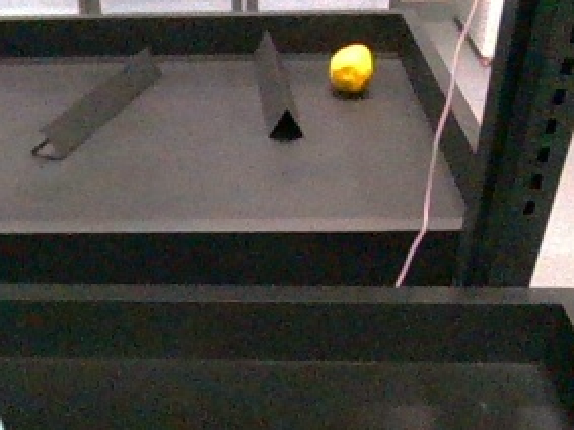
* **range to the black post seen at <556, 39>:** 0.6 metres.
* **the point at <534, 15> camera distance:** 0.7 metres.
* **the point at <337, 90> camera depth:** 1.3 metres.
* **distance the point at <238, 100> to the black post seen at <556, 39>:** 0.7 metres.
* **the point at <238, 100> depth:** 1.3 metres.
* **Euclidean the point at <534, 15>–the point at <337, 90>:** 0.7 metres.
